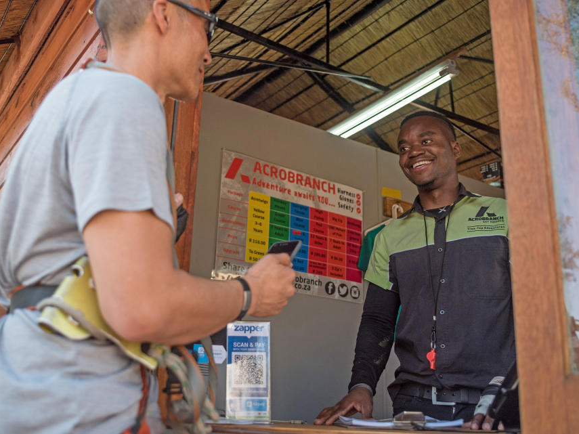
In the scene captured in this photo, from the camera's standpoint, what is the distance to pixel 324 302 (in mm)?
3107

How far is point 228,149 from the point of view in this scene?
2.91 meters

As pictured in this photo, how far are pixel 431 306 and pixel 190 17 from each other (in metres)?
1.45

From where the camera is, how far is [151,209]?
2.89 ft

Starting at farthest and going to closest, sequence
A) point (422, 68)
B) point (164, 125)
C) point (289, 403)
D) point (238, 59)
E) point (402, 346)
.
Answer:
point (422, 68) > point (238, 59) > point (289, 403) > point (402, 346) > point (164, 125)

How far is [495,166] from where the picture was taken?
15.1 ft

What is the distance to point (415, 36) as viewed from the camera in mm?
4907

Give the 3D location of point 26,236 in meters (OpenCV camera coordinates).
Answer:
(-0.42, 0.03, 0.96)

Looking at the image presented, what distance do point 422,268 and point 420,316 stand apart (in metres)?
0.20

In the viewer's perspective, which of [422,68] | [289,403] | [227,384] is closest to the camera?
[227,384]

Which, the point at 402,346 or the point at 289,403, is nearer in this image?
the point at 402,346

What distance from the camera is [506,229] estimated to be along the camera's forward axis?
2213 millimetres

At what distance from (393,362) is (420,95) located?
169 cm

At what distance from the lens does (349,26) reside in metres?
4.89

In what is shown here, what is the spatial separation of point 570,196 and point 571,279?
149mm

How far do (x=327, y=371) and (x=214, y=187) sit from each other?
1.10 m

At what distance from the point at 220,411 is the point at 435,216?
44.3 inches

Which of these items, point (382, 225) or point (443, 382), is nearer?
point (443, 382)

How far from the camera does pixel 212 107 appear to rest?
292 centimetres

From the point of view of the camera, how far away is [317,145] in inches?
130

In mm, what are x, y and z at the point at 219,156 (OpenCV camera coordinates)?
(-335, -289, 2874)

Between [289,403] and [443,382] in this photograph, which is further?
[289,403]

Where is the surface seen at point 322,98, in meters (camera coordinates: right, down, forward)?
(0.31, -1.13, 5.71)
